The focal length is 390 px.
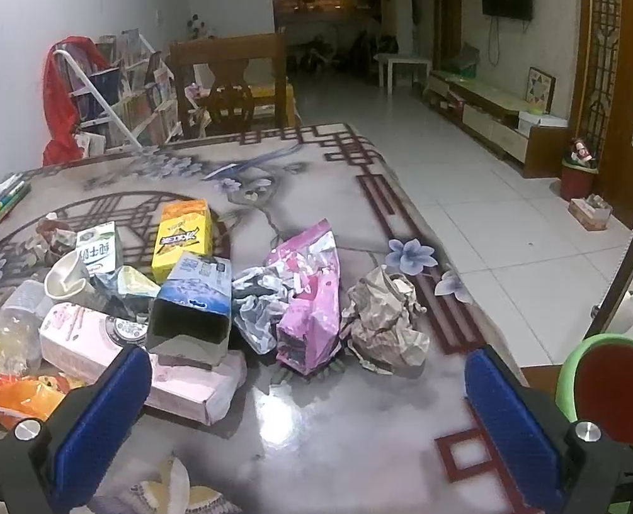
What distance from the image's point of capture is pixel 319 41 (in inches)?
195.48

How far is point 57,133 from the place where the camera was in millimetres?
996

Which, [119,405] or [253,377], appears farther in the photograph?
[253,377]

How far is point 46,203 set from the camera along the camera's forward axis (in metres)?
0.587

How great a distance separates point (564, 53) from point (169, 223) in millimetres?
2869

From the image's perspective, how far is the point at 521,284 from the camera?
1.494 meters

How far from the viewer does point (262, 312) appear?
288 mm

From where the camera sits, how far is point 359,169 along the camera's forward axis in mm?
610

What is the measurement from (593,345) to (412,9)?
16.936 ft

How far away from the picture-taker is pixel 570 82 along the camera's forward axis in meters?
2.071

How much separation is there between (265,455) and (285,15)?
5.662 m

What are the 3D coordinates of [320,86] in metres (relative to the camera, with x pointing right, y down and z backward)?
(0.062, -2.138, -4.541)

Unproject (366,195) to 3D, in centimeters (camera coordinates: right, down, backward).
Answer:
(7.1, -8.5, -53.6)

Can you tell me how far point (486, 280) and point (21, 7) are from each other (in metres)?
1.982

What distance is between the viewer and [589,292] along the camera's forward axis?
4.632 ft

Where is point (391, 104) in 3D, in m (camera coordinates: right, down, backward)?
(0.804, -1.612, -3.847)

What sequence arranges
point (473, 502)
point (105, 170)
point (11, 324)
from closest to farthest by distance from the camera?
point (473, 502)
point (11, 324)
point (105, 170)

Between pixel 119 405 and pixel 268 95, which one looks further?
pixel 268 95

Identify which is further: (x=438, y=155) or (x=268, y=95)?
(x=438, y=155)

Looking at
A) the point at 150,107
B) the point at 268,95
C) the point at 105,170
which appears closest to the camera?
the point at 105,170

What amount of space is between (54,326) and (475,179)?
8.113 feet

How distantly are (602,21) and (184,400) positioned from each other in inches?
106.79

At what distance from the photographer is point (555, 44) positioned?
2.091 m
